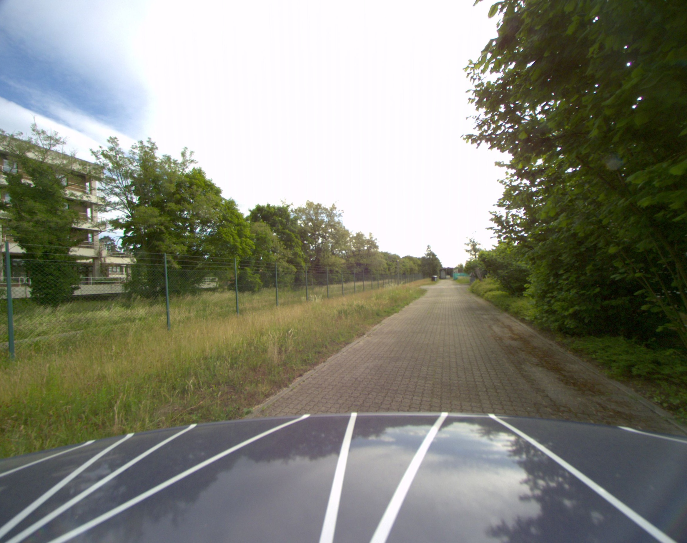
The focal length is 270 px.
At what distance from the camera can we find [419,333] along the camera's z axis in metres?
7.63

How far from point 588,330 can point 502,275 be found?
7710mm

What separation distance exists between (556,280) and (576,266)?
59 centimetres

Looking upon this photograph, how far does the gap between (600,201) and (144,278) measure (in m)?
25.0

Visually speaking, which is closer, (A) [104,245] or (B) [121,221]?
(B) [121,221]

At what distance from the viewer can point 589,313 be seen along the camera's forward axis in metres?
4.57

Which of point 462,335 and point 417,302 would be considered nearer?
point 462,335

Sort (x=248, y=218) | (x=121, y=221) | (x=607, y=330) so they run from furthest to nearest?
(x=248, y=218)
(x=121, y=221)
(x=607, y=330)

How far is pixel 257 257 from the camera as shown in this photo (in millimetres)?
30399

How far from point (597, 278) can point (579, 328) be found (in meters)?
1.21

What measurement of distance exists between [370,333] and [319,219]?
36.0m

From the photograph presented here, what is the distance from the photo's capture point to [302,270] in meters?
38.4

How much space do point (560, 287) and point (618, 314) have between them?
1.10 meters

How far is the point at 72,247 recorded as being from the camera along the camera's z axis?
17.6m

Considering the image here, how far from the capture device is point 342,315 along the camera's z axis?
32.3 feet

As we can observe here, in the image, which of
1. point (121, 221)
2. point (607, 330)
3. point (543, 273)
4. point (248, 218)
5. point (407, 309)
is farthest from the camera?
point (248, 218)

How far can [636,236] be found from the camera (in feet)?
9.53

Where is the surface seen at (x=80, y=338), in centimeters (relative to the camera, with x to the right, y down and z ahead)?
(-731, 188, 775)

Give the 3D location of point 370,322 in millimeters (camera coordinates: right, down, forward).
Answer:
(1010, 1865, 9772)

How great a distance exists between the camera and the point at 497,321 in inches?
356

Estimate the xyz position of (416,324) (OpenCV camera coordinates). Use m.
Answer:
(2.62, 1.86, 9.34)

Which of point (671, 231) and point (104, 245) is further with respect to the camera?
point (104, 245)

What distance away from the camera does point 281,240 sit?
36095 millimetres
